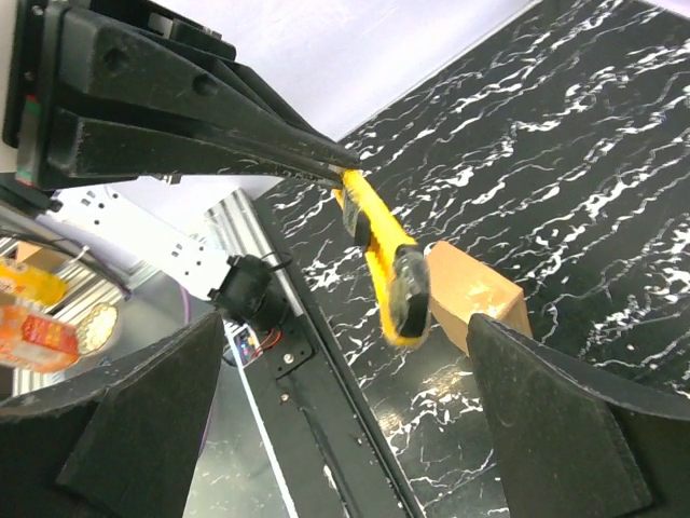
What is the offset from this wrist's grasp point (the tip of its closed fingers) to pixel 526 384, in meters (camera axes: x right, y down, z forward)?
(0.043, 0.009, -0.051)

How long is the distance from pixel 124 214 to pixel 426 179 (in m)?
0.435

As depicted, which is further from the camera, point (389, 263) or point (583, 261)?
point (583, 261)

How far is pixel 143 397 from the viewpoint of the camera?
0.090m

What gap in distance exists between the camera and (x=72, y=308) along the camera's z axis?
0.878 meters

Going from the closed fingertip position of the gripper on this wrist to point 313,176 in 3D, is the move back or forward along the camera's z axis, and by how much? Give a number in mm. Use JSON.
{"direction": "forward", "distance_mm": 48}

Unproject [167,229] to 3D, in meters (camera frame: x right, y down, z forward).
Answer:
(-0.209, -0.040, 0.485)

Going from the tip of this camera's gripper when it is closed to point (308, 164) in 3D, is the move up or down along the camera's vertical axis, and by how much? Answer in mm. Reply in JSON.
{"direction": "up", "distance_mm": 65}

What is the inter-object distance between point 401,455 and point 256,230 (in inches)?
18.07

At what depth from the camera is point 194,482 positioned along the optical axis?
578 millimetres

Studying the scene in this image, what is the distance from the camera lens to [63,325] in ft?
2.490

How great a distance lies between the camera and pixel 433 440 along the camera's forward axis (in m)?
0.490

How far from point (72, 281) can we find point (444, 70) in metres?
0.896

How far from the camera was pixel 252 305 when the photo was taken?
550 mm

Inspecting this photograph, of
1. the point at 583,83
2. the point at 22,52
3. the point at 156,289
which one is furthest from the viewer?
the point at 156,289

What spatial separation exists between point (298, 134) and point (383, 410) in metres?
0.427

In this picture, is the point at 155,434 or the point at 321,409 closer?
the point at 155,434

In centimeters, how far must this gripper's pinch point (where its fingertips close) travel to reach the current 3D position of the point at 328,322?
47.7

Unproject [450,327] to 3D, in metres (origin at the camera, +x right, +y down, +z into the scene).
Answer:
(0.108, 0.068, 0.452)

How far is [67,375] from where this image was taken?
76.6 cm

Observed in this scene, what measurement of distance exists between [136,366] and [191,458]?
0.128 feet

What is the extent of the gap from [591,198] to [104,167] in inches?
22.79

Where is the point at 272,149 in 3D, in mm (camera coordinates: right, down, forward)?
(-33, -49, 183)

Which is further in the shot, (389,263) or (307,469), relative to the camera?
(307,469)

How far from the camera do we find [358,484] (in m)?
0.497

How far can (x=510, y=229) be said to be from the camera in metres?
0.579

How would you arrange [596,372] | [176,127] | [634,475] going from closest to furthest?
[634,475] < [596,372] < [176,127]
